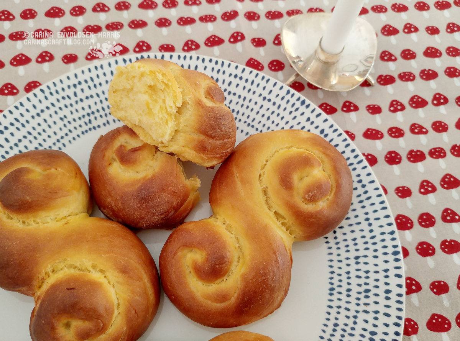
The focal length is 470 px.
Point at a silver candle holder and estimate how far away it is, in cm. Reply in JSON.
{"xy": [324, 62], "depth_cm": 37.7}
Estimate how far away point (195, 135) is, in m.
0.28
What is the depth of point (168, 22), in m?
0.39
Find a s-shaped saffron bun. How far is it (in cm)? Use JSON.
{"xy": [255, 227], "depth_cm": 28.3}
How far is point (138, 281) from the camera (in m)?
0.28
